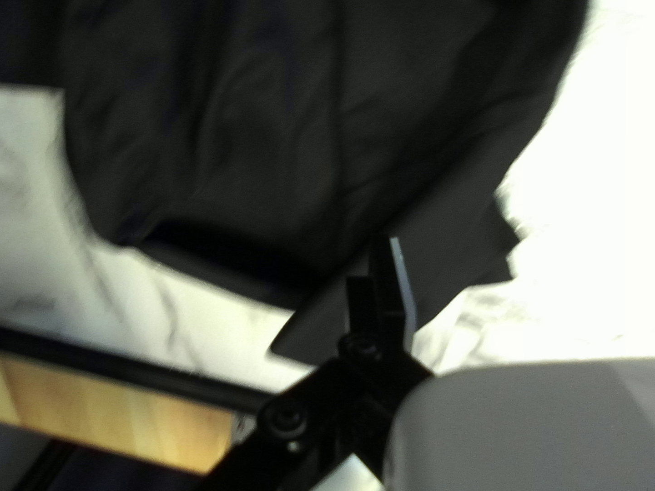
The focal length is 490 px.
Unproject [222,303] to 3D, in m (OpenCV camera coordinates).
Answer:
(-0.078, 0.043, 0.363)

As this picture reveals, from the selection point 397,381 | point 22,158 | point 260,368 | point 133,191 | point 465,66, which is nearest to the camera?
point 397,381

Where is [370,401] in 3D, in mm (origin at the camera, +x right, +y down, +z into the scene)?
(8, 30, 93)

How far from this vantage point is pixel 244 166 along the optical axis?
0.294m

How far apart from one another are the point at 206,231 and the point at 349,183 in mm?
98

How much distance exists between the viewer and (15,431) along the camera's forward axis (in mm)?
652

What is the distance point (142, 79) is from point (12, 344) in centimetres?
31.3

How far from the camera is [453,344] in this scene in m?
0.341

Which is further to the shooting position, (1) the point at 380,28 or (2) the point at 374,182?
(2) the point at 374,182

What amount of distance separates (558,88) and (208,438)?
41.8 centimetres

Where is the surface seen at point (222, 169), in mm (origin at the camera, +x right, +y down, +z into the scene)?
(-63, -45, 294)

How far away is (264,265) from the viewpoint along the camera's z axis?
31.5cm

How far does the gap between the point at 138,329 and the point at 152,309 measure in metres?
0.029

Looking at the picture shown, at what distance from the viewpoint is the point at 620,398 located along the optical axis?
7.0cm

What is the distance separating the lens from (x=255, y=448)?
88 mm

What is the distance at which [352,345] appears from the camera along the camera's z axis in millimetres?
102

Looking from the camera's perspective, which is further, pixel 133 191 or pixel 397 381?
pixel 133 191

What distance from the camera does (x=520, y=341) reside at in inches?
12.92

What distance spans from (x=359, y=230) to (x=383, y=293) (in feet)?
0.575

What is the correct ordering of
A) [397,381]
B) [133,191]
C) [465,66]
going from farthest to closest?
1. [133,191]
2. [465,66]
3. [397,381]

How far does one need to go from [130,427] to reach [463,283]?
1.231ft

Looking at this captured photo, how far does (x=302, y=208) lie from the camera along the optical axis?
0.294 m

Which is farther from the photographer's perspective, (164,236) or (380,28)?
(164,236)
